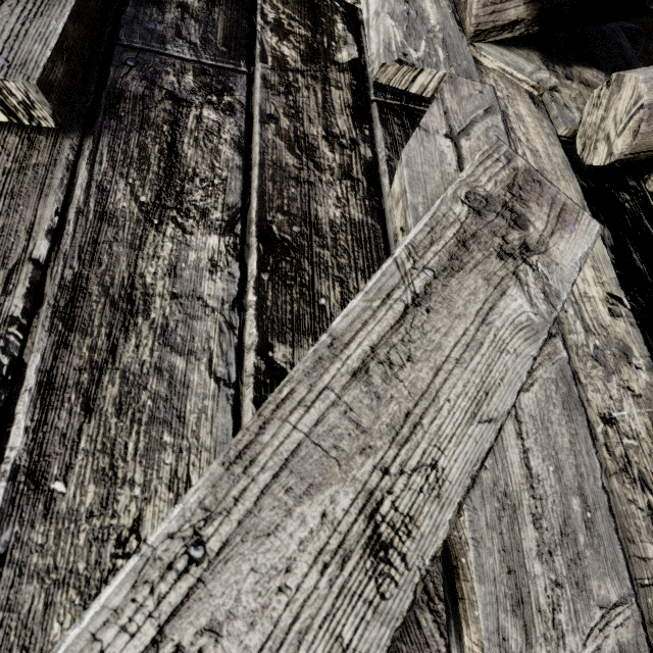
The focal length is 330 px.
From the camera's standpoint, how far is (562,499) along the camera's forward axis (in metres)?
1.04

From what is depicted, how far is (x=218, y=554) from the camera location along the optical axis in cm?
70

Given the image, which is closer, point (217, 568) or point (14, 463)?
point (217, 568)

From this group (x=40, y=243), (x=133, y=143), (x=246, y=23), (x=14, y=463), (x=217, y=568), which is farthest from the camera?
(x=246, y=23)

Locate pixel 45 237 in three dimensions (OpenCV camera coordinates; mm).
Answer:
(-889, -282, 1032)

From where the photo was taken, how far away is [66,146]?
1.17 meters

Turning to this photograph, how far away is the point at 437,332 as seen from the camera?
38.5 inches

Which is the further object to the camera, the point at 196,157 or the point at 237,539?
the point at 196,157

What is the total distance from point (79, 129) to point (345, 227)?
3.44 ft

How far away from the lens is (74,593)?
76 centimetres

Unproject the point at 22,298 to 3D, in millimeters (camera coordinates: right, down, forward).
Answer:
(-887, -82, 954)

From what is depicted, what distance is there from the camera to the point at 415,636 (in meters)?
0.80

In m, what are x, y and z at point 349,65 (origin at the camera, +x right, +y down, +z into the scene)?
(0.12, -1.39, 1.74)

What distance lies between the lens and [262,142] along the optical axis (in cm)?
140

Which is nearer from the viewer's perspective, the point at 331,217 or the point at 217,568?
the point at 217,568

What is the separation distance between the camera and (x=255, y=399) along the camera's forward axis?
1.01 meters

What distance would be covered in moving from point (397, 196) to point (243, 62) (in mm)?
995

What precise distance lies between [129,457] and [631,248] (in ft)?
8.12

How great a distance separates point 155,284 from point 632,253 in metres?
2.31

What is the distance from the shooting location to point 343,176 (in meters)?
1.44

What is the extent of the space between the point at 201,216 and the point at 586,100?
8.64 ft

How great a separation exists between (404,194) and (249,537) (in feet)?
4.15

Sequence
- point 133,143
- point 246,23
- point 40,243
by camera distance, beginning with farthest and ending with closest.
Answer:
point 246,23
point 133,143
point 40,243
